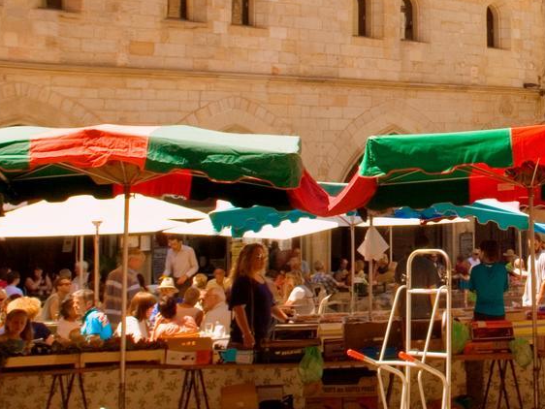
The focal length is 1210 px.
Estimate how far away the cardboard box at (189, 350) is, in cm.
951.6
